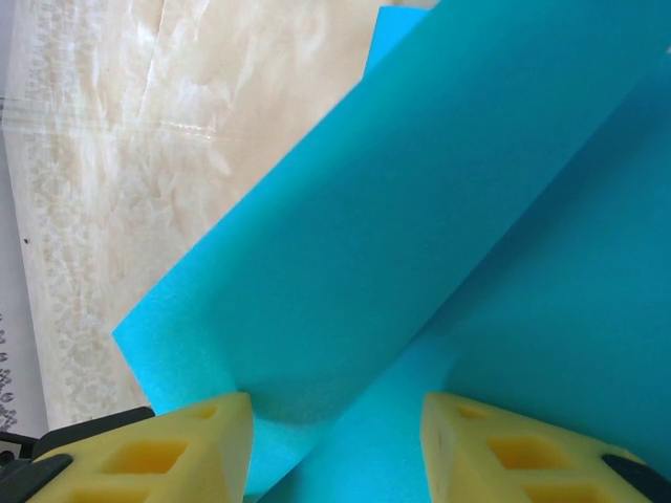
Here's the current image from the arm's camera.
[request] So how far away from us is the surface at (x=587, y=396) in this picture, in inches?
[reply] 2.8
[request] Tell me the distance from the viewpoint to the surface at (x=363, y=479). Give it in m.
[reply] 0.106
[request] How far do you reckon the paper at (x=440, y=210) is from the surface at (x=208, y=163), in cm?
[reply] 11.9
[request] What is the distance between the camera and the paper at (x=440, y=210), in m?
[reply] 0.074
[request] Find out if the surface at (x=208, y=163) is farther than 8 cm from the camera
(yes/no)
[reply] Yes
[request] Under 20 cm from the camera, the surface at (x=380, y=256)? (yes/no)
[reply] Yes
